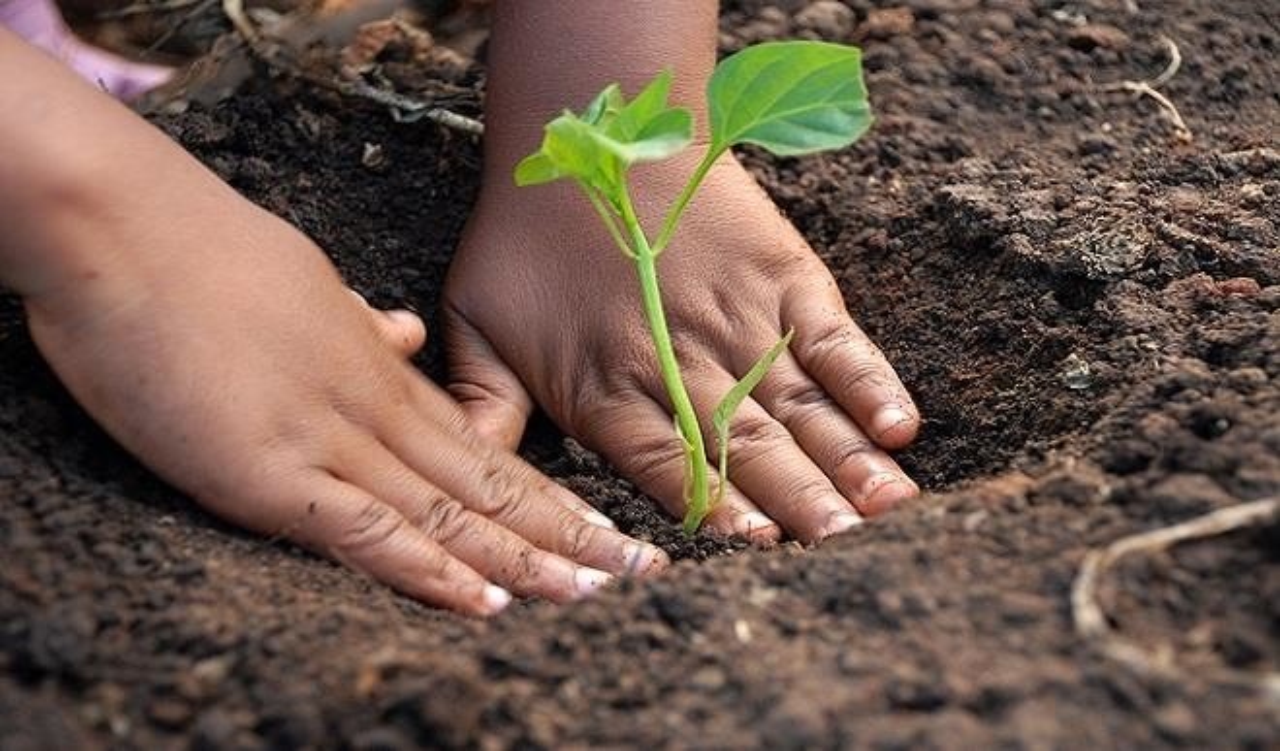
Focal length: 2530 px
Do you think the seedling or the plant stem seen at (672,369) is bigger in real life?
The seedling
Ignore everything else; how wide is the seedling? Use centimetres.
~6.6 cm
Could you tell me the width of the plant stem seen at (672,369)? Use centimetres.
~0.4 cm
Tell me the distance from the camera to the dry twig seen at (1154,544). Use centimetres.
~49.5 cm
